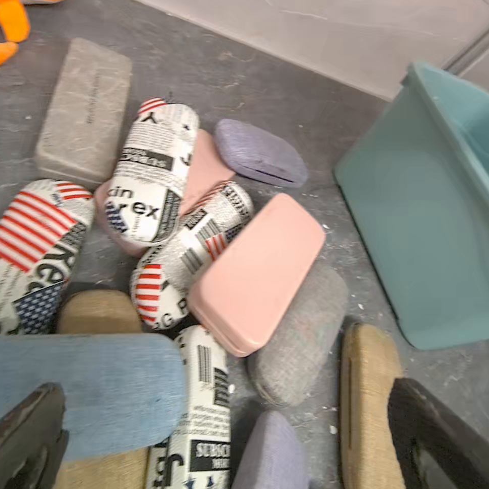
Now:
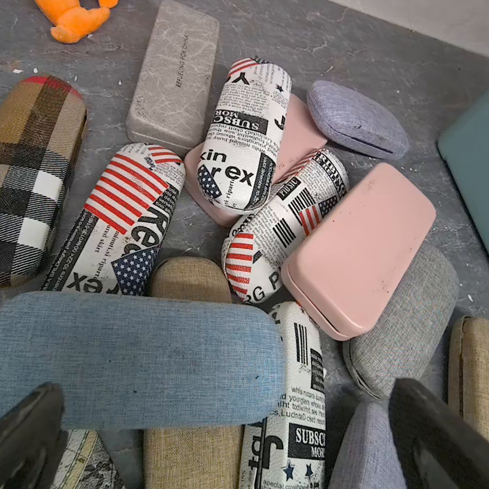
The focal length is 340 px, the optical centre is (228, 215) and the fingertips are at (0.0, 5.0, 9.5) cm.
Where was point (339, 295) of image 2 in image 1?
[238, 316]
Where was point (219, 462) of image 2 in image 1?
[124, 488]
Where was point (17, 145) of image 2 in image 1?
out of view
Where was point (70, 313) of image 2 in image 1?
out of view
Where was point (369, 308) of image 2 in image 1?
[264, 325]
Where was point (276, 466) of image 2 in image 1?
[177, 482]
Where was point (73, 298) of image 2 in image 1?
out of view
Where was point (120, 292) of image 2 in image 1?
[21, 331]
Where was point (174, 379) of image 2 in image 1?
[73, 413]
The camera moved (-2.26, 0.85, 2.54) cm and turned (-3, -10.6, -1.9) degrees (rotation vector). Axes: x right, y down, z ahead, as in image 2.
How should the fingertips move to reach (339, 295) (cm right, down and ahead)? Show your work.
Match in image 1: (238, 316)
Lens distortion: small
Corrected for the turn = (238, 316) rotated by (3, 10.6, 1.9) degrees = (298, 300)
Disparity in x = 298 - 339 = -41 px
Pixels from centre = 298 - 228 = 70 px
Depth = (focal length × move right - pixels from centre × move ahead) / disparity = (340 × (-2.26) - 70 × 2.54) / (-41) = (-768.4 - 177.8) / (-41) = -946.2 / (-41) = 23.1 cm
Right of the camera ≈ 7.5 cm
Down from the camera ≈ 5.1 cm
Offset = (right, down, depth) - fingertips = (7.5, 5.1, 23.1) - (0.0, 5.0, 9.5) = (7.5, 0.1, 13.6) cm
Between the fingers? no
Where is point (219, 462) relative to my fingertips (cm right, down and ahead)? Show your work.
Match in image 1: (124, 488)
Lens distortion: small
Corrected for the turn = (124, 488) rotated by (3, 10.6, 1.9) degrees = (185, 448)
Disparity in x = 185 - 219 = -34 px
Pixels from centre = 185 - 228 = -43 px
Depth = (focal length × move right - pixels from centre × move ahead) / disparity = (340 × (-2.26) - (-43) × 2.54) / (-34) = (-768.4 - (-109.22)) / (-34) = -659.18 / (-34) = 19.4 cm
Right of the camera ≈ -0.5 cm
Down from the camera ≈ 13.2 cm
Offset = (right, down, depth) - fingertips = (-0.5, 13.2, 19.4) - (0.0, 5.0, 9.5) = (-0.5, 8.2, 9.9) cm
Between the fingers? no
